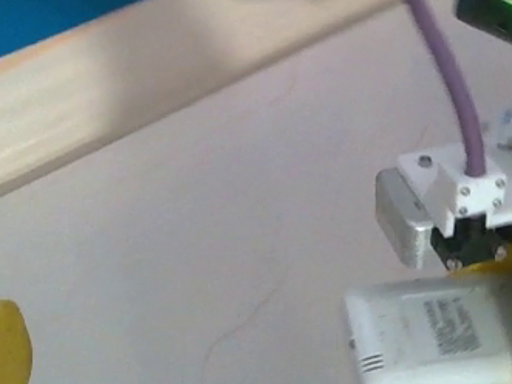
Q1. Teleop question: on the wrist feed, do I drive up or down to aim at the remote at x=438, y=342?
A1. Down

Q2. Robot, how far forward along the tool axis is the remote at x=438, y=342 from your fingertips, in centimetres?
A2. Roughly 13 cm

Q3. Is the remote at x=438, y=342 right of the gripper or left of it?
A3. Right

